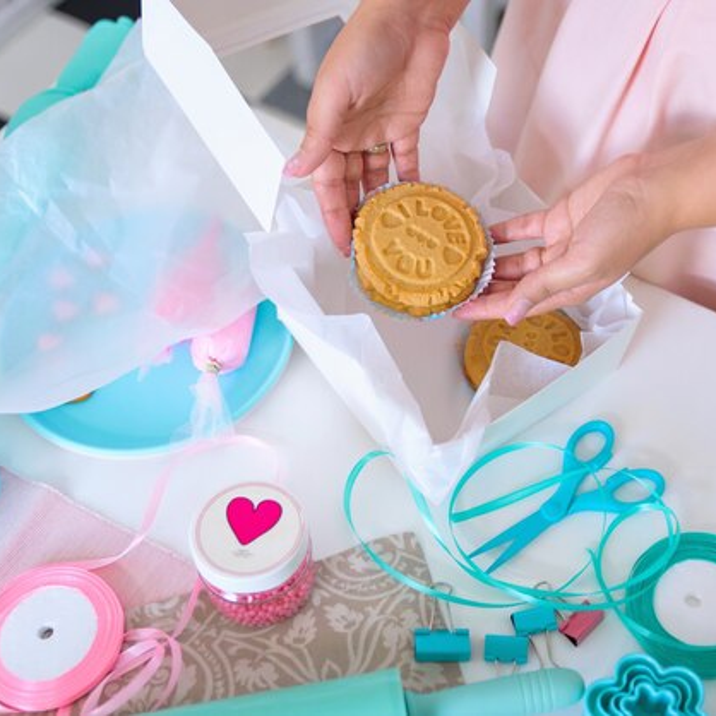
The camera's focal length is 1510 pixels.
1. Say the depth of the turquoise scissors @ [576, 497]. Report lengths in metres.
Looks like 0.786 m.
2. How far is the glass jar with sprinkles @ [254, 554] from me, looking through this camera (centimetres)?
About 71.1 cm from the camera.
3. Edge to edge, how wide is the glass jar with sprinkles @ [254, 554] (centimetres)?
My estimate is 5.6 cm.
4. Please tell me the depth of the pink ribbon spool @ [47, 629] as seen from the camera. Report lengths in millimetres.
It's roughly 739 mm from the lens.
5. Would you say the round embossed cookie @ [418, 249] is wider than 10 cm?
no
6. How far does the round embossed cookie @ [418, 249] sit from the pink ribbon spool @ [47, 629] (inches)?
10.8 in
